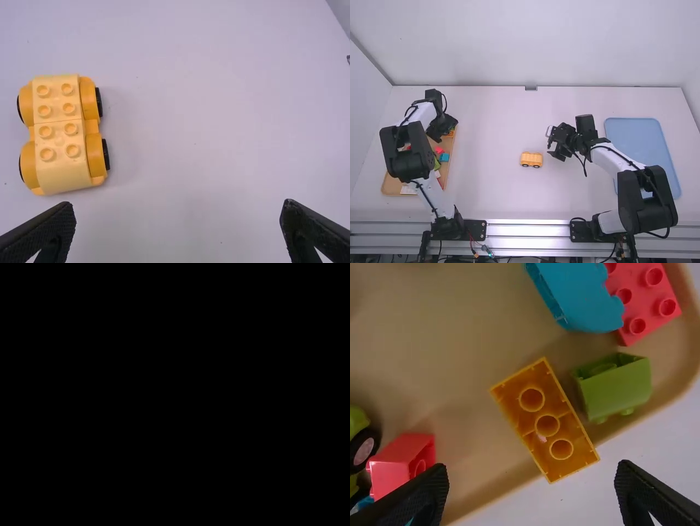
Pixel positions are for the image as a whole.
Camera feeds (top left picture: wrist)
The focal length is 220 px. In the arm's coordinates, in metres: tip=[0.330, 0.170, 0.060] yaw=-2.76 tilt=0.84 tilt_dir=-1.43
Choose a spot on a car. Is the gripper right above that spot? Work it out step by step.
Car: pixel (62, 137)
Going straight down, the gripper lands at: (149, 213)
Gap right in the image: about -0.067 m
Gap up in the image: about 0.050 m
Image right, in the arm's axes = (cos(yaw), sin(yaw)) = (cos(-2.76), sin(-2.76)) = (-0.928, -0.372)
Image up, in the arm's axes = (-sin(yaw), cos(yaw)) = (0.372, -0.928)
Move = gap right * image right + gap up * image up = -0.067 * (-0.928, -0.372) + 0.050 * (0.372, -0.928) = (0.081, -0.021) m
New position = tip + move = (0.330, 0.170) + (0.081, -0.021) = (0.411, 0.149) m
Distance to move = sqrt(0.081^2 + (-0.021)^2) = 0.084 m
Lined up (within 0.02 m)? 0.084 >= 0.02, so no
